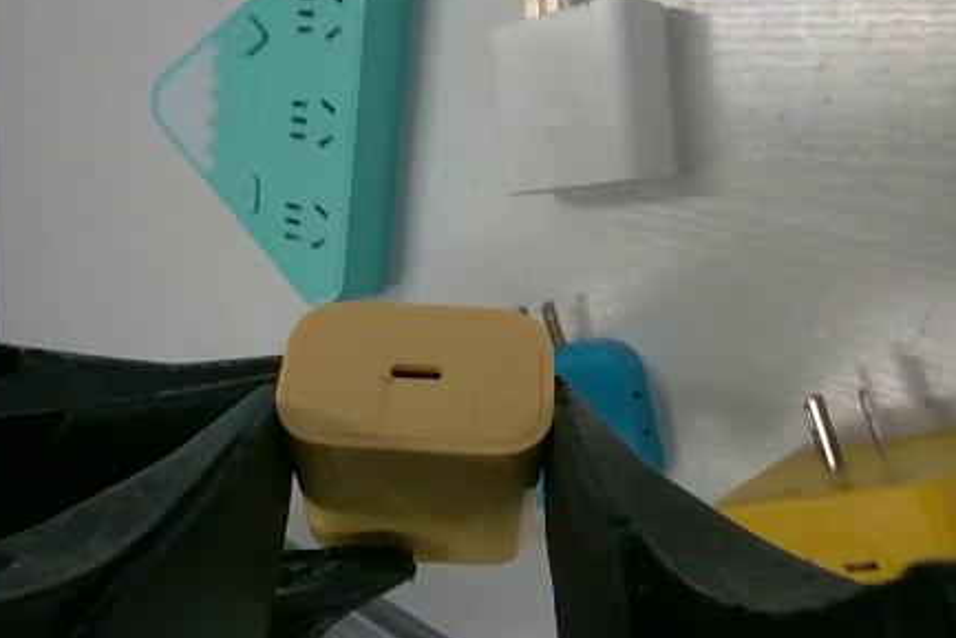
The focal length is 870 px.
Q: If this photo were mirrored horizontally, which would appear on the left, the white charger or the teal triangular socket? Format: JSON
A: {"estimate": "the white charger"}
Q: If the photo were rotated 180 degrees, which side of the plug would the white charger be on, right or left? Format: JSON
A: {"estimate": "left"}
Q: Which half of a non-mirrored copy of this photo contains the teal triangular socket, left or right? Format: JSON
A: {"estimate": "left"}
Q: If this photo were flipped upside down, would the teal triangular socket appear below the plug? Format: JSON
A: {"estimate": "yes"}
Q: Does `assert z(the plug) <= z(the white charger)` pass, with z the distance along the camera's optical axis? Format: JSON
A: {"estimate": "yes"}
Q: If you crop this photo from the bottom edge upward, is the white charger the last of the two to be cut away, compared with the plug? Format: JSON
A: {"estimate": "yes"}
